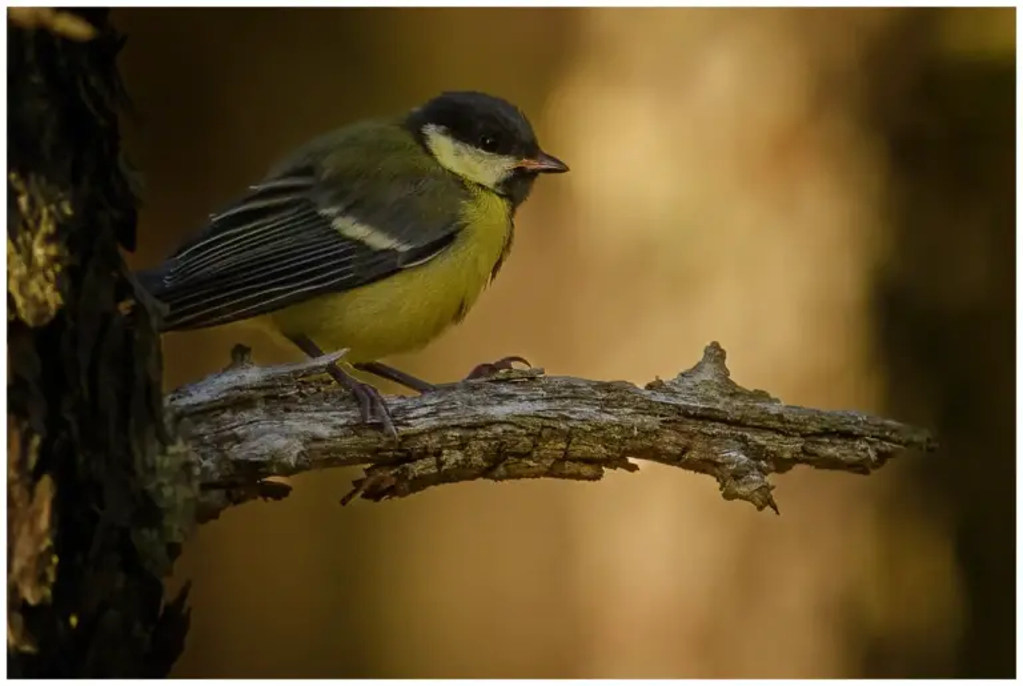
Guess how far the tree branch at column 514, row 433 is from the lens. 40.0cm
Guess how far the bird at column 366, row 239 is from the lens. 43.1cm
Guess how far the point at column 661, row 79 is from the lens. 50.8cm
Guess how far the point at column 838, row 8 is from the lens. 49.3cm
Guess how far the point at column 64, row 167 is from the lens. 33.9cm
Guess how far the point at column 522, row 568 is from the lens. 52.5cm
